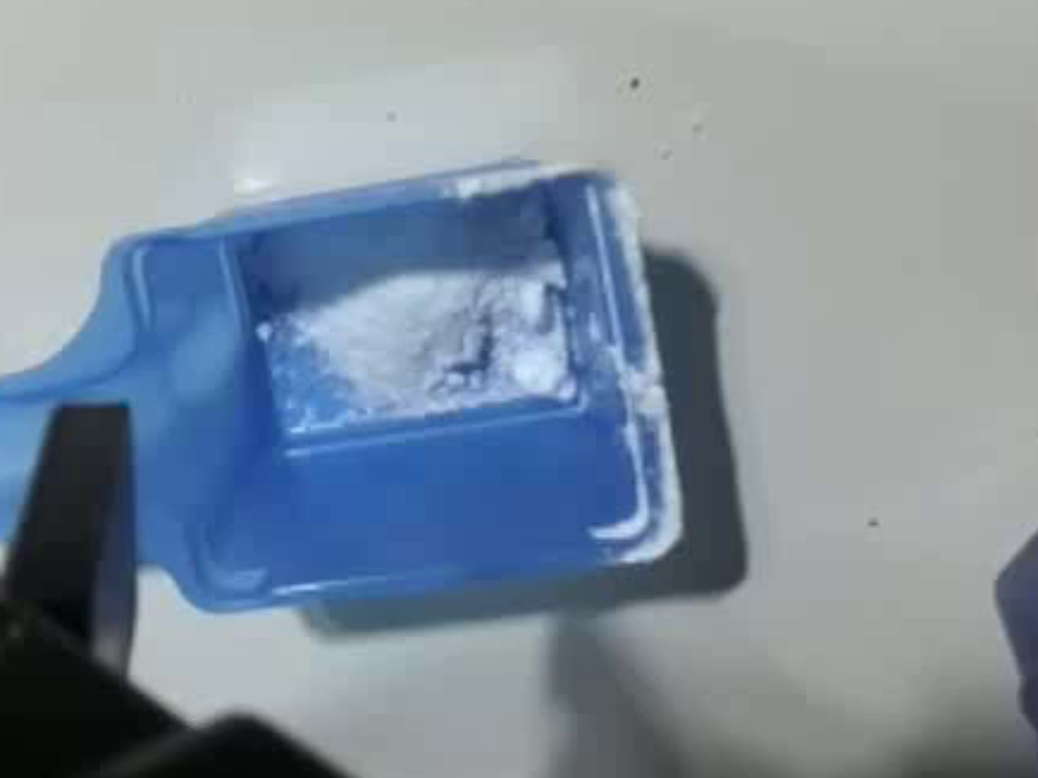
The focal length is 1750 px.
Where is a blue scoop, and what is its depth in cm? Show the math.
Location: (373, 347)
Endpoints: (222, 217), (273, 603)
Size in the image = sqrt((273 - 222)^2 + (603 - 217)^2) = 389 px
Real size ≈ 6.2 cm
Distance from the camera = focal length * real size / size in the image = 1750 * 6.2 / 389 = 27.9 cm
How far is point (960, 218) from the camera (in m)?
0.290
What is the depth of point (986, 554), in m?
0.305
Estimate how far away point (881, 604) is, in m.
0.309
